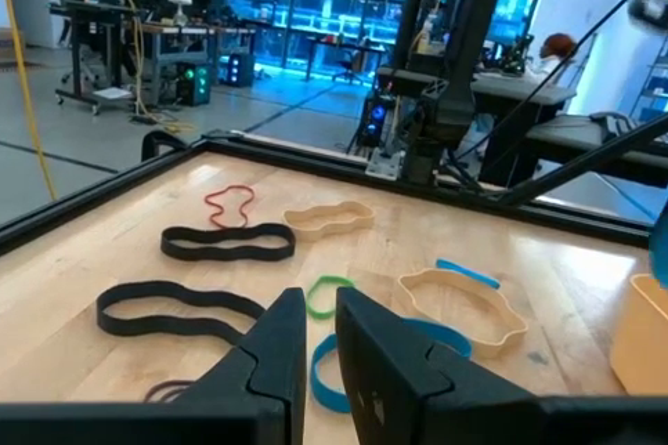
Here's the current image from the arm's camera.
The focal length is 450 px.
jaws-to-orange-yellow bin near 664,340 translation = 26.2 centimetres right, 12.8 centimetres down and 16.8 centimetres forward
